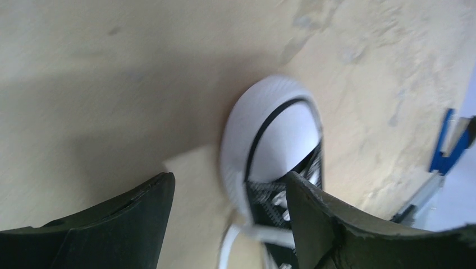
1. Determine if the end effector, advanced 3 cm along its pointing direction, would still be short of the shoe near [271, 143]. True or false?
false
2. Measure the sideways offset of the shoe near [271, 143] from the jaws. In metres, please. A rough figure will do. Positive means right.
+0.03
